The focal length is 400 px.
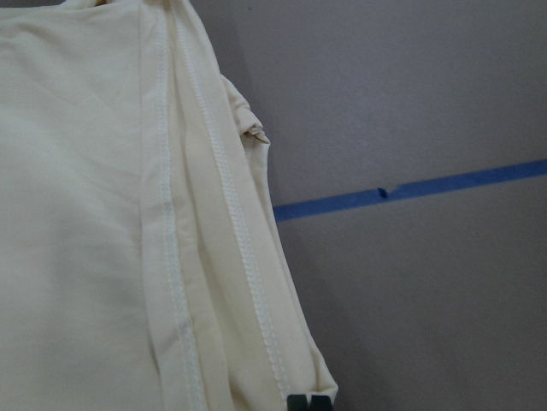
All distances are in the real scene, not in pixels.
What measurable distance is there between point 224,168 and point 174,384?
0.376ft

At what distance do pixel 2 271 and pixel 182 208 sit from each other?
0.109 meters

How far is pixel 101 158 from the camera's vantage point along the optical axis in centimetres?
25.4

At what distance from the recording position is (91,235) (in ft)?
0.756

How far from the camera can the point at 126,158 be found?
0.252m

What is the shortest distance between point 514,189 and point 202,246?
0.184m

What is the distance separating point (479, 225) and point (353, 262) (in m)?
0.075

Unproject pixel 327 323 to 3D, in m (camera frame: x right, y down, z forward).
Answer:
(0.027, 0.061, 0.203)

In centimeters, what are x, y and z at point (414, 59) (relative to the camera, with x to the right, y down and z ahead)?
(10.0, -10.4, 28.4)

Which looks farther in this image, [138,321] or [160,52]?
[160,52]

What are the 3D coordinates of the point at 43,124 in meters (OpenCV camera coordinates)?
(-0.158, -0.054, 0.269)

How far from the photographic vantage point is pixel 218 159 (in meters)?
0.231

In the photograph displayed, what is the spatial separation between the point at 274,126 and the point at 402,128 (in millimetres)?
83

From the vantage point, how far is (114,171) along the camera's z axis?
249 mm

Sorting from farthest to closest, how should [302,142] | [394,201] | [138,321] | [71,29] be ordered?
[71,29]
[302,142]
[394,201]
[138,321]

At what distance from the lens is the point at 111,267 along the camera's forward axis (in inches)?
8.77

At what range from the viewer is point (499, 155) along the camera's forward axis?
0.244 meters

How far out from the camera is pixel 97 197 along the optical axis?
0.241m

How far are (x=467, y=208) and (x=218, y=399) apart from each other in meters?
0.169

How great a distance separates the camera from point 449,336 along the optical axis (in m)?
0.197

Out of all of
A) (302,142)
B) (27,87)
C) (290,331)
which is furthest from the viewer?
(27,87)

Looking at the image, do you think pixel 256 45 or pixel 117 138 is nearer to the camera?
pixel 117 138

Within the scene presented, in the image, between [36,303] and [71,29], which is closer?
[36,303]
